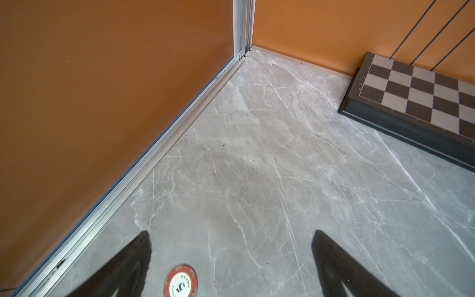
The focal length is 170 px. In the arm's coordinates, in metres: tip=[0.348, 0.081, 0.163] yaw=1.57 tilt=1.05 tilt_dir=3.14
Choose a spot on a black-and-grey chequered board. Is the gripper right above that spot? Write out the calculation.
Black-and-grey chequered board: pixel (401, 78)
Going straight down, the gripper lands at: (230, 254)
Gap right in the picture ≈ 0.330 m
Gap up in the picture ≈ 0.262 m
Picture right, in the arm's axes = (cos(yaw), sin(yaw)) = (cos(1.57), sin(1.57)) = (0.001, 1.000)
Picture up, in the arm's axes = (-sin(yaw), cos(yaw)) = (-1.000, 0.001)
Move = gap right × picture right + gap up × picture up = 0.330 × (0.001, 1.000) + 0.262 × (-1.000, 0.001) = (-0.262, 0.330) m
New position = tip + move = (0.348, 0.081) + (-0.262, 0.330) = (0.086, 0.411) m
Distance to move = √((-0.262)² + 0.330²) = 0.421 m
Lined up (within 0.02 m)? 0.421 ≥ 0.02, so no
